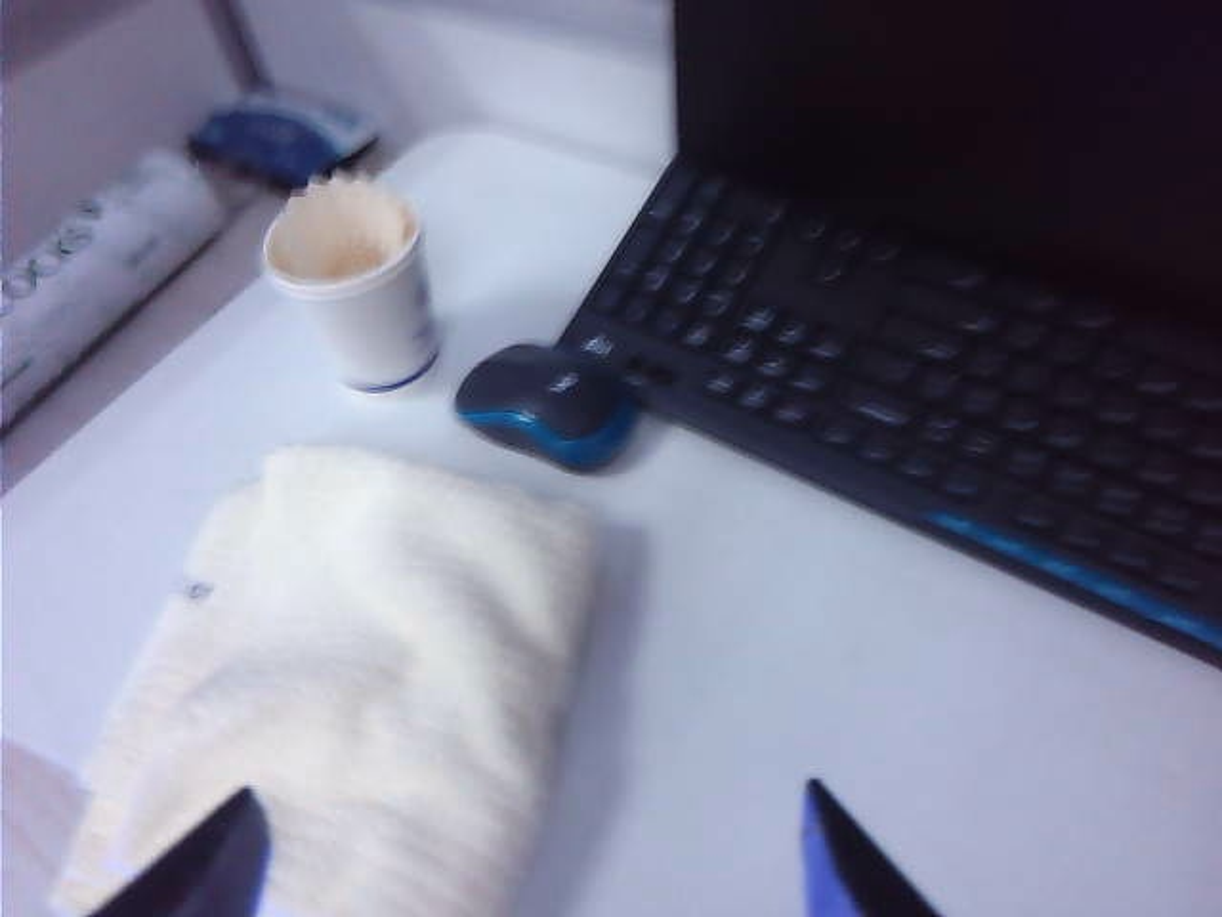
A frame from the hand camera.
Q1. Work out how long the mouse is. Use mm.
A1. 86

Q2. Could you figure out which of the mouse and the cloth is farther away?
A2. mouse

Q3. Can the hand, opened 80 millimetres, get around the mouse?
A3. yes

Q4. what depth is the paper cup at
Use mm.
A4. 393

Q5. If I'm looking through this camera, how far away is the keyboard (mm)?
A5. 397

